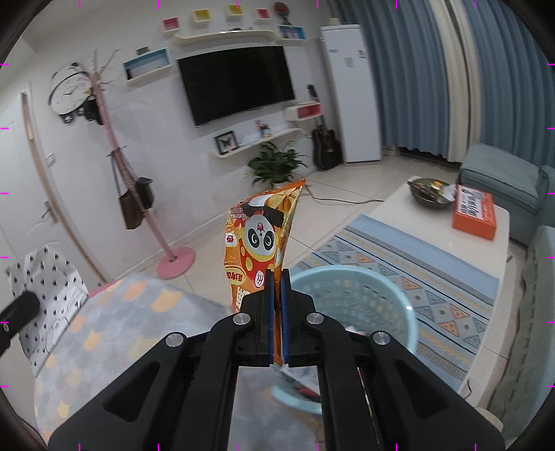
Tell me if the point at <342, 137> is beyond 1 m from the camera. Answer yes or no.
Yes
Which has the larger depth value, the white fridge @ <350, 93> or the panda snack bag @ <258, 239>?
The white fridge
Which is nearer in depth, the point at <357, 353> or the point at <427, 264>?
The point at <357, 353>
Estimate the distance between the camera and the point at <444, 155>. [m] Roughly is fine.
Roughly 1.8 m
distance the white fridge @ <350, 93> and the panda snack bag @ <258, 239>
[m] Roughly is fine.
Roughly 2.4 m
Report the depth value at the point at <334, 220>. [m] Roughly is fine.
Roughly 1.6 m
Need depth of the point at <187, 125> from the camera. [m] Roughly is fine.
Roughly 1.5 m
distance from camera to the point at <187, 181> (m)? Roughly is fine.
Roughly 1.7 m
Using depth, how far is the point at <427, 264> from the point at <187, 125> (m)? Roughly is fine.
Roughly 1.8 m
